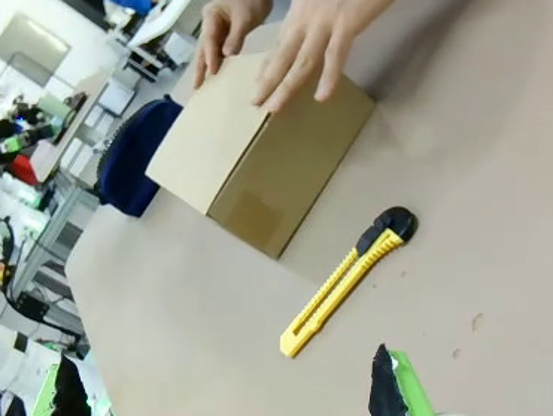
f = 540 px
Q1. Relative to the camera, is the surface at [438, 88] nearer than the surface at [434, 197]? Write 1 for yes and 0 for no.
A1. 0

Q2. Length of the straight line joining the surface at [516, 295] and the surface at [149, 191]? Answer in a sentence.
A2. It comes to 690mm.

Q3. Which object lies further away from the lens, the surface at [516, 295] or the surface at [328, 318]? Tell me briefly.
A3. The surface at [328, 318], by depth.

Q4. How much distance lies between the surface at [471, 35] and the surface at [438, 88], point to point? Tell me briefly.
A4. About 63mm, straight-line.

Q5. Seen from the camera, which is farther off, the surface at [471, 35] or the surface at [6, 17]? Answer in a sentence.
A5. It's the surface at [6, 17].

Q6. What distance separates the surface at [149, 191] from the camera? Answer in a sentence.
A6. I'd say 885mm.

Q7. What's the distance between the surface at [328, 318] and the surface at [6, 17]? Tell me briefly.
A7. approx 6020mm

